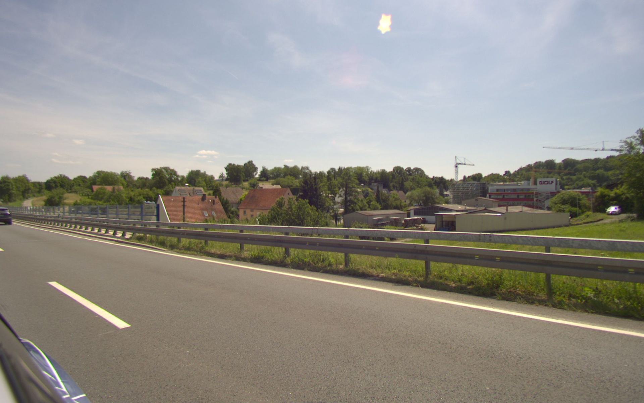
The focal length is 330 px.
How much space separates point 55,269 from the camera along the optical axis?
8535 mm

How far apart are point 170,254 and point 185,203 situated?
222ft

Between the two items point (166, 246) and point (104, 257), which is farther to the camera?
point (166, 246)

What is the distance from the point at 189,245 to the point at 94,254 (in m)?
3.08

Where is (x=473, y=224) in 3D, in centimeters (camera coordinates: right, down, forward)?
(3437, 506, 7334)

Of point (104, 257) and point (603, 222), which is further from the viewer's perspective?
point (603, 222)

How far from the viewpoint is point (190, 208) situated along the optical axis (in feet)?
245

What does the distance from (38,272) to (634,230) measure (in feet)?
209

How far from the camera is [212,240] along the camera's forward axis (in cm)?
1089

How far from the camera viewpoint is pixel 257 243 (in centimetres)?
951

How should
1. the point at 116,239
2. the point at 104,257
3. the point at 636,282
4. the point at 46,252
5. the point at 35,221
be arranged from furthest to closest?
the point at 35,221, the point at 116,239, the point at 46,252, the point at 104,257, the point at 636,282

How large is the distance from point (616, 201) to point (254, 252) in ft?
275

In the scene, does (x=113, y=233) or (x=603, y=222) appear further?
(x=603, y=222)

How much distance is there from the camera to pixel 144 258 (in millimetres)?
10511

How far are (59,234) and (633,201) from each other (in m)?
78.0

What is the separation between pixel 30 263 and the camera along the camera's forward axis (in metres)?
9.48

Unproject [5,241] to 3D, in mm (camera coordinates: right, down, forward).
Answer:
(-14502, 1868, 15599)

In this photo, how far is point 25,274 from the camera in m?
7.82

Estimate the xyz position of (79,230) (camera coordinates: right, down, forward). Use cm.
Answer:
(-1509, 189, 2126)

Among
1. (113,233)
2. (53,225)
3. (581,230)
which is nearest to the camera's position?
(113,233)

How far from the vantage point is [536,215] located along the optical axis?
66.3 meters

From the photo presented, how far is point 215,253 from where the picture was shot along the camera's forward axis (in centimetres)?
1100

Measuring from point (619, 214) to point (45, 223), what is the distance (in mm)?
88040
